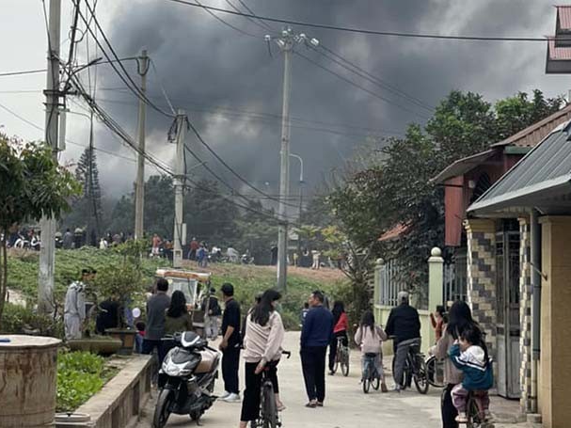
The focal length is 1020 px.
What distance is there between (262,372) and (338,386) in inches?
346

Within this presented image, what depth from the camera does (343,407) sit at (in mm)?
16253

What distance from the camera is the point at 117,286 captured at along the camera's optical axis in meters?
19.1

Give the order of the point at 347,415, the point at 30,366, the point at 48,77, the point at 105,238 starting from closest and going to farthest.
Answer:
the point at 30,366
the point at 347,415
the point at 48,77
the point at 105,238

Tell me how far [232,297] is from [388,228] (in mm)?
13517

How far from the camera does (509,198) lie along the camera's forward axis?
11.5 meters

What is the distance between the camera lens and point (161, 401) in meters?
12.5

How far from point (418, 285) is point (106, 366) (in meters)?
14.1

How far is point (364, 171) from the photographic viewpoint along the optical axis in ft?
101

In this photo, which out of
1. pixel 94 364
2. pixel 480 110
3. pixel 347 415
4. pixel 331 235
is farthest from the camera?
pixel 331 235

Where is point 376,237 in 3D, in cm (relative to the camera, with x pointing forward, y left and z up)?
(3010, -269, -69)

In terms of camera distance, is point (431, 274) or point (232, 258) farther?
point (232, 258)

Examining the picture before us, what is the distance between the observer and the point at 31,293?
105 feet

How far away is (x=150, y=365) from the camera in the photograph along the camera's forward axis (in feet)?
51.2

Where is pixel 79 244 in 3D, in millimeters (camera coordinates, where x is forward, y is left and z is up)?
(55339, 11185, -1634)

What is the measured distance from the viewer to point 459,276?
72.4 feet

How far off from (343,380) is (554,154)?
11159mm

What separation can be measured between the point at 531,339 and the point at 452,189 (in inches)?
266

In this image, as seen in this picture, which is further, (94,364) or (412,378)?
(412,378)

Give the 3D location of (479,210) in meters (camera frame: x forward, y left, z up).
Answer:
(13.28, -2.52, 0.05)

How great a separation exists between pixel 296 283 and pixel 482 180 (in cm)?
4223

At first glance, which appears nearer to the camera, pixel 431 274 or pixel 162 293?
pixel 162 293

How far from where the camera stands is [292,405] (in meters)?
16.3
